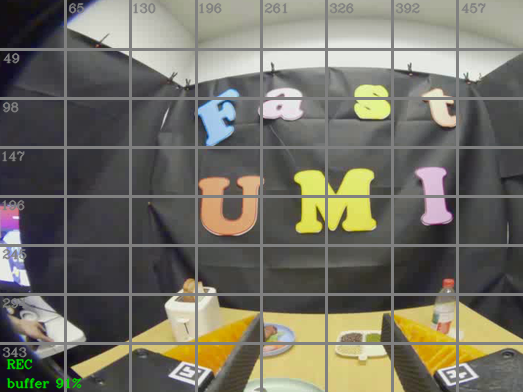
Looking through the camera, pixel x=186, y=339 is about 499mm away.
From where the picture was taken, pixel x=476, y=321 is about 390mm away.
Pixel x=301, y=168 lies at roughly 1020mm from the camera.
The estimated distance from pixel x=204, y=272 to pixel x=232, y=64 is 1340mm.
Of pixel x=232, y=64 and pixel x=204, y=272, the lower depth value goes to pixel x=204, y=272.
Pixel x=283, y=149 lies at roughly 1053mm from the camera.
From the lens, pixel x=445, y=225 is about 806mm away.
